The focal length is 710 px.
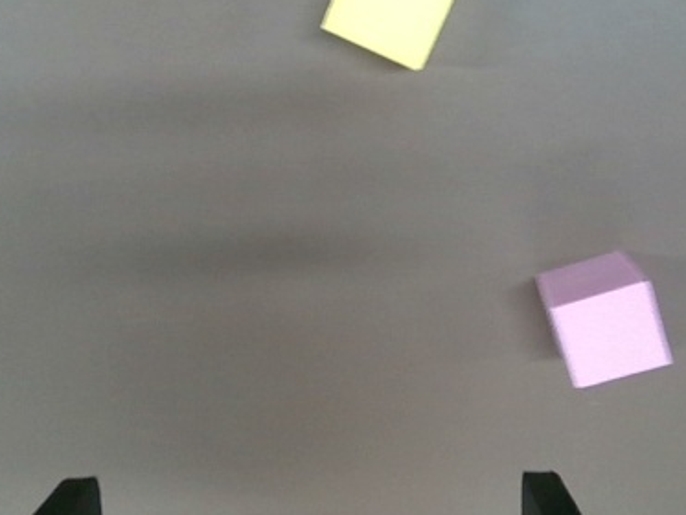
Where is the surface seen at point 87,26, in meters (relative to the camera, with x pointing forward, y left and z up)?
(0.479, 0.174, 0.157)

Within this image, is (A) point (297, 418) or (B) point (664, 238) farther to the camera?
(A) point (297, 418)

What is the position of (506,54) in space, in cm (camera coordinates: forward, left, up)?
(45.5, -10.6, 13.2)

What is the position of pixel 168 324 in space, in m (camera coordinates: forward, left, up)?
(0.546, 0.132, -0.051)

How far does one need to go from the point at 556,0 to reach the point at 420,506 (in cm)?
39.3

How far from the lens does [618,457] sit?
542mm

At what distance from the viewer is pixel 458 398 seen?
0.540m

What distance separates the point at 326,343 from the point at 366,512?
0.152m

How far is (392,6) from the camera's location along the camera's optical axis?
1.306 ft

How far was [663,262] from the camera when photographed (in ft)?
1.603

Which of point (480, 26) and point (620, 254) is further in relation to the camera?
point (620, 254)

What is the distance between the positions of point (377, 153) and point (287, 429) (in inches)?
9.06

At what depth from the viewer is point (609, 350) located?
44.9cm

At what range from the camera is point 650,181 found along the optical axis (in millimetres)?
472

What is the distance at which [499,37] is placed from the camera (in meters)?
0.452

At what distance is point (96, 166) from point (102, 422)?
21.0cm

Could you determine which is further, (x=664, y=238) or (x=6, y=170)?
(x=6, y=170)

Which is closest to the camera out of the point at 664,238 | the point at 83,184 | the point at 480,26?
the point at 480,26

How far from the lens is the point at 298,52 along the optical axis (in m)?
0.470

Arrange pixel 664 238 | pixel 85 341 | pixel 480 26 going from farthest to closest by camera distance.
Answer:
1. pixel 85 341
2. pixel 664 238
3. pixel 480 26

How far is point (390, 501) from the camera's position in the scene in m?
0.576

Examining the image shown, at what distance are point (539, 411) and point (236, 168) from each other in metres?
0.287

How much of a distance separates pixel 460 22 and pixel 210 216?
0.718 feet
